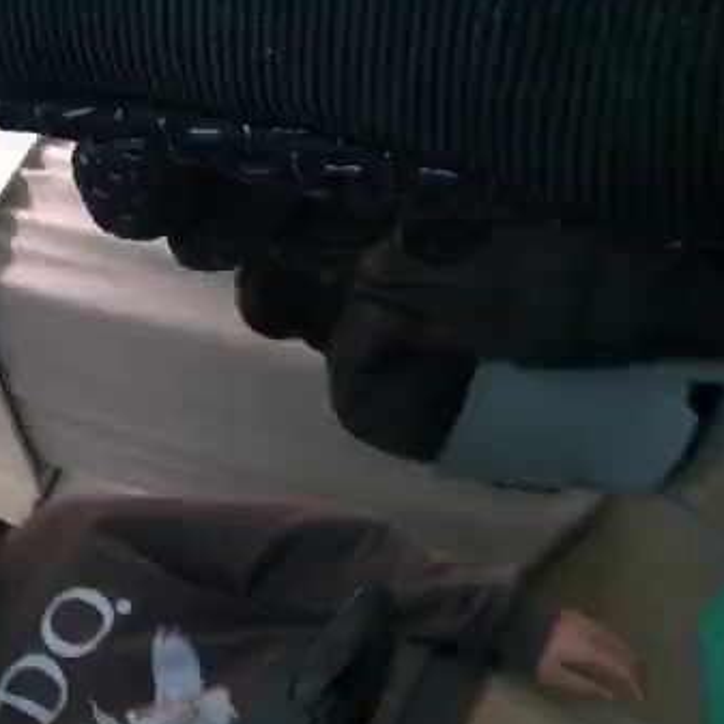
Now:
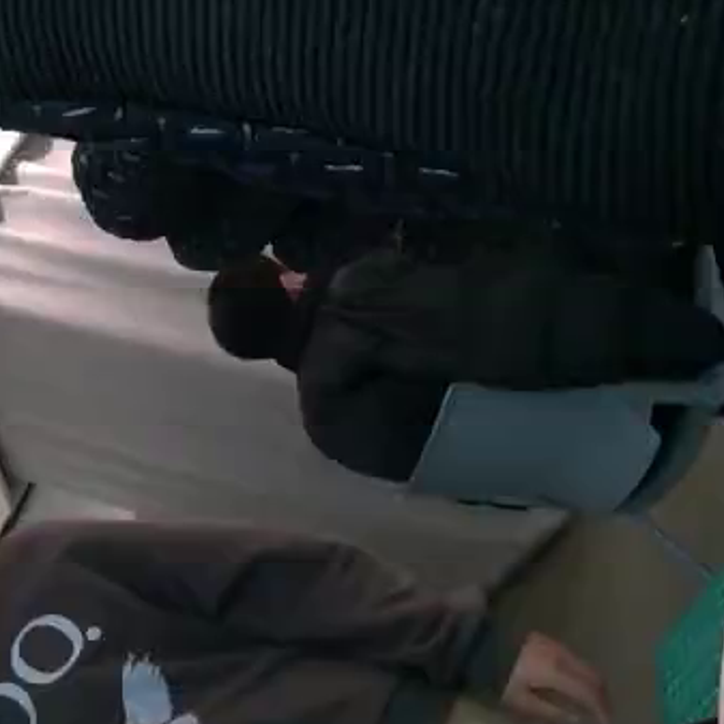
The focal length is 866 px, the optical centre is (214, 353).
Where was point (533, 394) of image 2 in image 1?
[567, 373]
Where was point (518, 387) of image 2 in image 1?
[551, 366]
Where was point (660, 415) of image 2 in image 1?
[697, 396]
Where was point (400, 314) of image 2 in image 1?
[430, 293]
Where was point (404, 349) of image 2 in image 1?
[435, 328]
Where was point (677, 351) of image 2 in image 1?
[716, 328]
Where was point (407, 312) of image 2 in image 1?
[437, 290]
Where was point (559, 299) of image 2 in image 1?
[594, 276]
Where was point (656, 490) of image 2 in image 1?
[692, 472]
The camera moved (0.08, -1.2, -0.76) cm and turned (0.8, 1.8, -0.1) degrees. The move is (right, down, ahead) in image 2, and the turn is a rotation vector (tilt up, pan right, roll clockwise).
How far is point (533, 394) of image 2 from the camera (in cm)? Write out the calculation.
In image 1: (567, 373)
Lens distortion: small
With the camera's turn undone = (567, 373) rotated by (-0.8, -1.8, 0.1) degrees = (536, 385)
Parallax in y = 385 − 394 = -9 px, too small to triangulate
Estimated depth ≈ 130.1 cm
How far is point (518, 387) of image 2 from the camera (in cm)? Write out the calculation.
In image 1: (551, 366)
Lens distortion: small
With the camera's turn undone = (551, 366) rotated by (-0.8, -1.8, 0.1) degrees = (520, 378)
Parallax in y = 378 − 387 = -9 px, too small to triangulate
Estimated depth ≈ 125.7 cm
